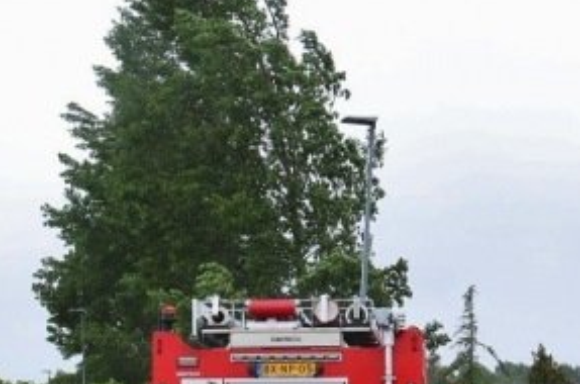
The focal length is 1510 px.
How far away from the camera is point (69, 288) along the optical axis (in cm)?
4674

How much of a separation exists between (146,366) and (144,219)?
15.3ft

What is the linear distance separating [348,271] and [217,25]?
26.7 ft

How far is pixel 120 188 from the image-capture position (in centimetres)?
4141

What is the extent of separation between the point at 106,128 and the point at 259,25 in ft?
29.3

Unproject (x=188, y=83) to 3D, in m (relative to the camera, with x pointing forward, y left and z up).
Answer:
(40.64, 2.71, 2.90)

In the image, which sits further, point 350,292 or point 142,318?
point 142,318

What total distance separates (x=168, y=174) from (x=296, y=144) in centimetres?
393

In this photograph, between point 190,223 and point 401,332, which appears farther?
point 190,223

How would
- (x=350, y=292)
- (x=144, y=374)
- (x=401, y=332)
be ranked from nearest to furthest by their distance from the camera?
(x=401, y=332) → (x=350, y=292) → (x=144, y=374)

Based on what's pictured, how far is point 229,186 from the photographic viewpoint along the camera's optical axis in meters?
40.3

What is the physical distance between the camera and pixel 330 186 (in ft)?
132

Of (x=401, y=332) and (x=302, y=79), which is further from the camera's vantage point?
(x=302, y=79)

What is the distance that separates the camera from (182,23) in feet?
131

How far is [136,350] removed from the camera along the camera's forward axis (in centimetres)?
4247

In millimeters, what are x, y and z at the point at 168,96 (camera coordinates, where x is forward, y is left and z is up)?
(40796, 3268, 2586)

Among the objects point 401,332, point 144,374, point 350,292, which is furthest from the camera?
point 144,374

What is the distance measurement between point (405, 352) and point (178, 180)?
26733 millimetres

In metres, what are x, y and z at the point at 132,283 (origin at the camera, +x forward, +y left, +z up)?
(41.15, 4.31, -2.51)

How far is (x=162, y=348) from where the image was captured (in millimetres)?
14136

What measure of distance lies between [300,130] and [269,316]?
986 inches

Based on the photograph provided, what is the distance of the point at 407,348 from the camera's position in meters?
14.0

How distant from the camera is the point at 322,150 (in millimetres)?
39447
